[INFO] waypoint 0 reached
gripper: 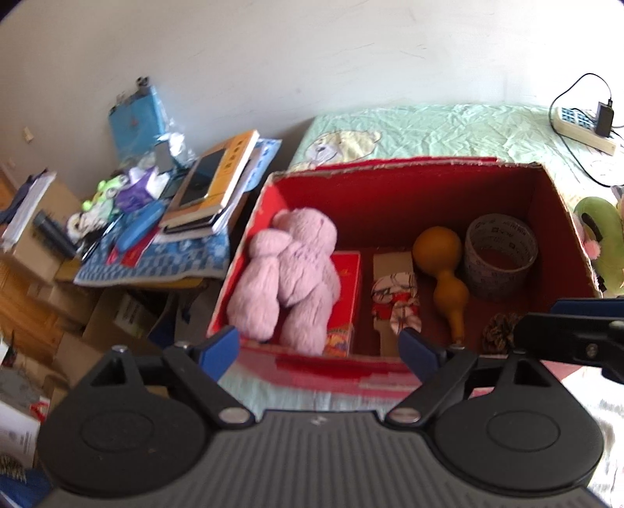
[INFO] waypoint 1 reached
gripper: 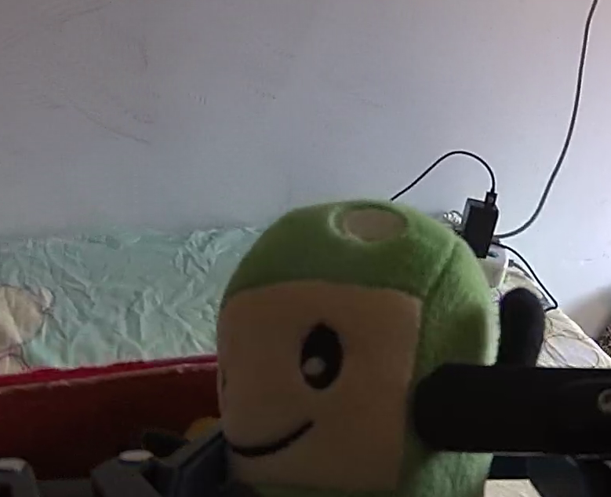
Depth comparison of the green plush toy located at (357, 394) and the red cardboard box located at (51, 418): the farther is the red cardboard box.
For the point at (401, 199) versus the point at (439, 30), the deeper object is the point at (401, 199).
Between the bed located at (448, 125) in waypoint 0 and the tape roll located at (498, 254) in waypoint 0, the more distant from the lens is the bed.
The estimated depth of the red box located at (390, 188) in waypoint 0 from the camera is 0.284 meters.
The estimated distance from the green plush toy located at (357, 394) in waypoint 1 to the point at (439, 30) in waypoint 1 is 0.714 meters.
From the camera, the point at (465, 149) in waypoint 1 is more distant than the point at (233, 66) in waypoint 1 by 0.157 meters.
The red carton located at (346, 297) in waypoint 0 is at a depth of 0.281 meters.
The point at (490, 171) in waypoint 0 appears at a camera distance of 0.237 meters.
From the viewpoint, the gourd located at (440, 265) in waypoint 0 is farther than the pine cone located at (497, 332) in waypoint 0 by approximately 0.056 meters.
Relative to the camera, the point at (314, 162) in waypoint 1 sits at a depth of 0.765 meters.
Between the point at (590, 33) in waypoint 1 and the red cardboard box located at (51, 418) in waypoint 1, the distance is 0.874 meters.
